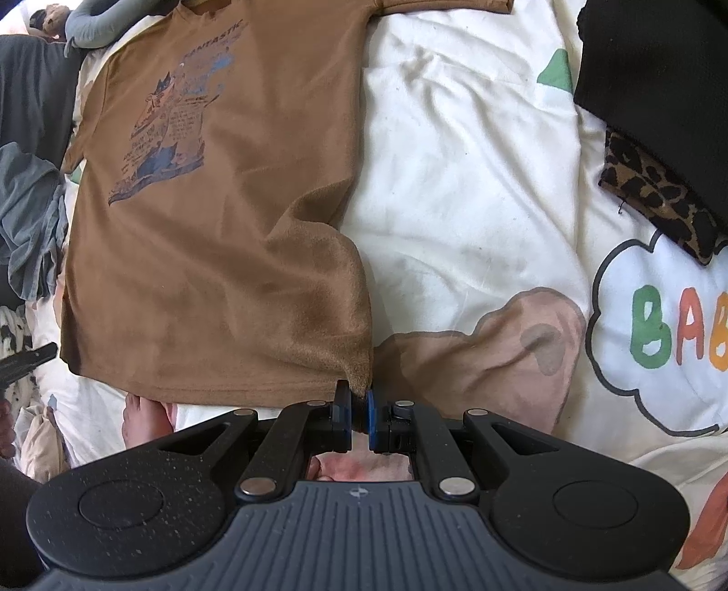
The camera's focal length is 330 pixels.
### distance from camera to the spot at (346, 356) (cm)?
16.2 cm

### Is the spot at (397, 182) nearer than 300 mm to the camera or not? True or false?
true

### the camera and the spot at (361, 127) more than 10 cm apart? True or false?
true

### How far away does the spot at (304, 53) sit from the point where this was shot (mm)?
256 mm

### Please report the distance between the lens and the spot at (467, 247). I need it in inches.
7.2 in

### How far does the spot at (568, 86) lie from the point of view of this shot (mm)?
158 mm

